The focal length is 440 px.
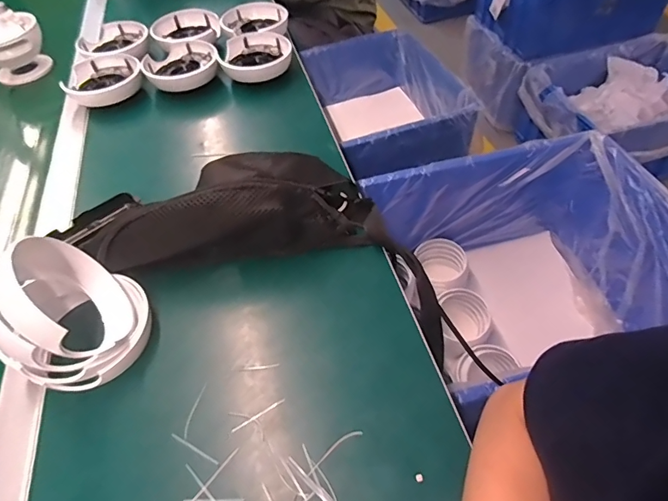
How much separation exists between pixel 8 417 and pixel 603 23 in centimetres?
190.1

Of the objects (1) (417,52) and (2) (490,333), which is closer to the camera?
(2) (490,333)

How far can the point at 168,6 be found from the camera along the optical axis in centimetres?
106.7

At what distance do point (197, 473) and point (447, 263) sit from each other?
2.354ft

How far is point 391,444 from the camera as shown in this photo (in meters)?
0.352

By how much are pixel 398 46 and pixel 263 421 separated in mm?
1095

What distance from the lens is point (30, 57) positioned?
0.778 meters

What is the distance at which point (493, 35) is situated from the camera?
1.674 meters

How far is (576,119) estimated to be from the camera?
4.370 feet

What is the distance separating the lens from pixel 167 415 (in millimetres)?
383

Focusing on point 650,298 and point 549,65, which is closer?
point 650,298

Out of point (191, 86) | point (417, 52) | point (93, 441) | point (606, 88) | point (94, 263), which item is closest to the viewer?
point (93, 441)

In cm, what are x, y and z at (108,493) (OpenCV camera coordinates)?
(-17.6, 19.0, 34.5)

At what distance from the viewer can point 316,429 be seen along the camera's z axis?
0.363 m

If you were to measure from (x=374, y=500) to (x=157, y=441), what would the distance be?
0.185 m

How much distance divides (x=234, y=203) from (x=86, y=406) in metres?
0.222

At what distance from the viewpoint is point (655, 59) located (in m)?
1.605

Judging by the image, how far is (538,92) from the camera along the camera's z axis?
1463 millimetres

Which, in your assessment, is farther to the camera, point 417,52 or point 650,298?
point 417,52

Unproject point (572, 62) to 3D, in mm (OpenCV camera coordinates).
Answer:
(831, -651, 1493)

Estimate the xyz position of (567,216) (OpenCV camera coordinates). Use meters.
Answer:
(0.526, -0.077, 0.970)

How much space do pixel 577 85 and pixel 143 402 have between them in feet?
5.665

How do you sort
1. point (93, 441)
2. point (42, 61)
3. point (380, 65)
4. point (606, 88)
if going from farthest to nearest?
point (606, 88), point (380, 65), point (42, 61), point (93, 441)
